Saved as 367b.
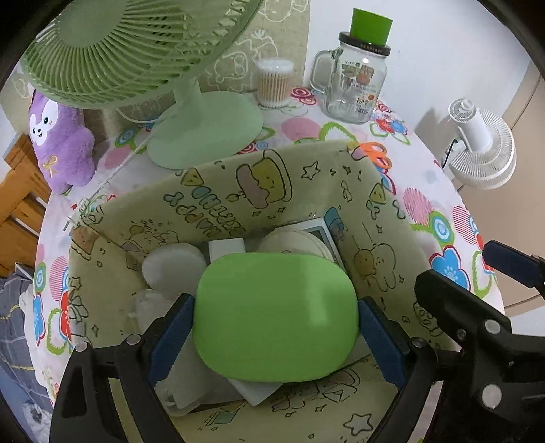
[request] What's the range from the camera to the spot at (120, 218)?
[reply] 10.3cm
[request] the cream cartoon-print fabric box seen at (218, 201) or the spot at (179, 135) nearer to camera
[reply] the cream cartoon-print fabric box seen at (218, 201)
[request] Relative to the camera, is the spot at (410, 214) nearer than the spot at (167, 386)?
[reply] nope
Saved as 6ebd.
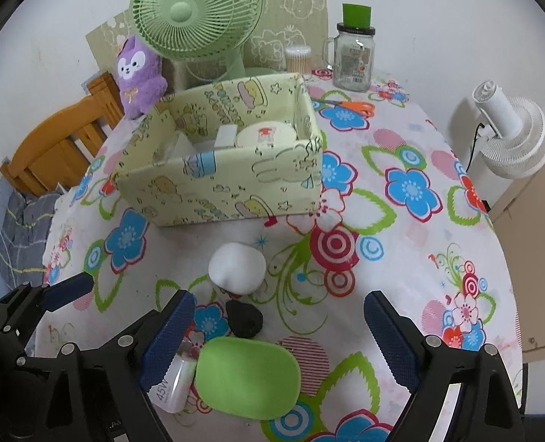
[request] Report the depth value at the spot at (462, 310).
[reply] 16.0cm
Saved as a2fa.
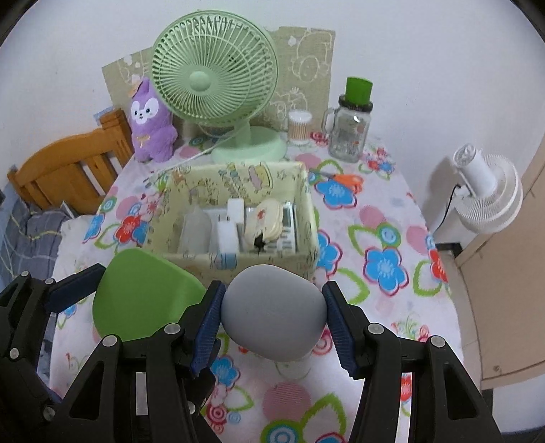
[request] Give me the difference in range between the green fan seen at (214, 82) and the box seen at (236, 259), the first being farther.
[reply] 5.2cm
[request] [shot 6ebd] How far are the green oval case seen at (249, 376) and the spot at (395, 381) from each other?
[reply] 12.8cm
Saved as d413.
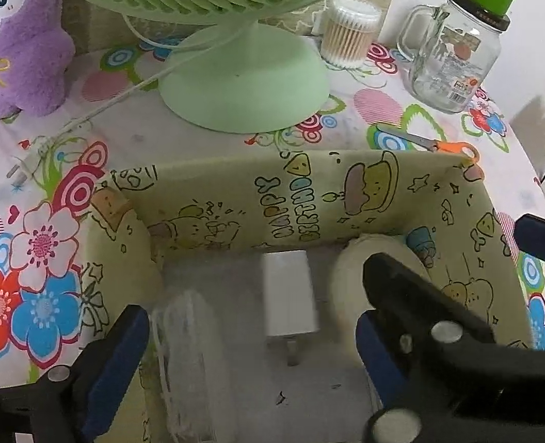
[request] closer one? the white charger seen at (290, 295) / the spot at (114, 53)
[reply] the white charger seen at (290, 295)
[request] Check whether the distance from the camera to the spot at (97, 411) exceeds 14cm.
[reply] nope
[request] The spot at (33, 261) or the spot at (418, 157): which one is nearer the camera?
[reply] the spot at (418, 157)
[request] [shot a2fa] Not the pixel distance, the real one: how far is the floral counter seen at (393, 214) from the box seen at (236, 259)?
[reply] 30.9cm
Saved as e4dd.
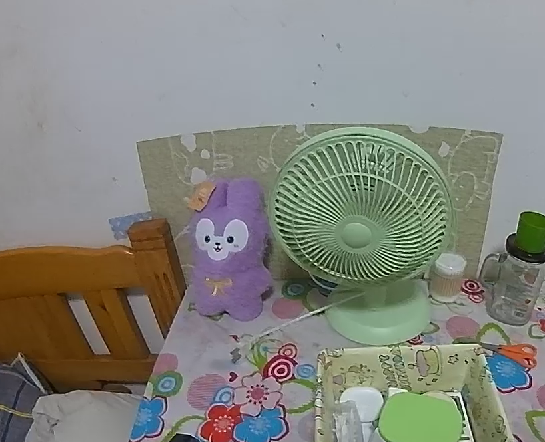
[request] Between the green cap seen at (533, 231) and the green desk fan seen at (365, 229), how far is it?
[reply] 27.2cm
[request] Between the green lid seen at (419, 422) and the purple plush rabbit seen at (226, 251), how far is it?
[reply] 38.3cm
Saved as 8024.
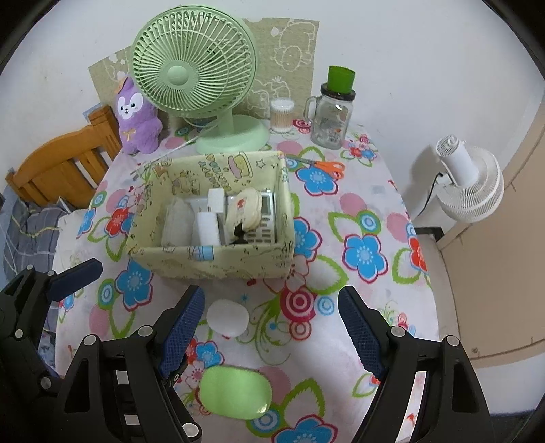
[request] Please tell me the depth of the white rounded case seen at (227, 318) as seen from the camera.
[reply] 24.8cm
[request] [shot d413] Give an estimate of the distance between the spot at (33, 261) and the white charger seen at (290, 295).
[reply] 19.7cm
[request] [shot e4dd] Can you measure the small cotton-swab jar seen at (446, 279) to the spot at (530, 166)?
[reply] 25.2cm
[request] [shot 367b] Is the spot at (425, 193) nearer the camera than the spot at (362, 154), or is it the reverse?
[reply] the spot at (362, 154)
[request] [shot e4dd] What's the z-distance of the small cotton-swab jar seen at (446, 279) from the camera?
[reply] 62.2cm
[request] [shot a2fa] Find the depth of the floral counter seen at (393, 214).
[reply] 36.8cm
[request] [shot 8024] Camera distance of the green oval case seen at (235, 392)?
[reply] 20.4cm
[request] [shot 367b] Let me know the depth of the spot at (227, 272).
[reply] 11.4cm
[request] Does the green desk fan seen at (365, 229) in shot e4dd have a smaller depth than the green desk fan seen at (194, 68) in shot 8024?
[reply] nope
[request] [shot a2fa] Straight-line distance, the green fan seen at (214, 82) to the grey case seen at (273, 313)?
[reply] 30.5cm
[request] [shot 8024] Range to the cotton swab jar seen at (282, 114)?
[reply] 42.5cm
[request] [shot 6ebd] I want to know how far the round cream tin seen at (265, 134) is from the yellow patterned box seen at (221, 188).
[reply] 10.9cm
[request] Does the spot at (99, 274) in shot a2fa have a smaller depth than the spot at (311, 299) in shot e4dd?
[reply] yep
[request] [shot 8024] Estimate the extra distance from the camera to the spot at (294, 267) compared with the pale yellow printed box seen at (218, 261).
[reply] 8.1cm
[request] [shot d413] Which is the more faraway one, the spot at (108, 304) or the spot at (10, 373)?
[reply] the spot at (10, 373)
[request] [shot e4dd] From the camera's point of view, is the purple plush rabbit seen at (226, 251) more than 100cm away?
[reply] nope
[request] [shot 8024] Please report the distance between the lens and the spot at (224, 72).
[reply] 22.2cm
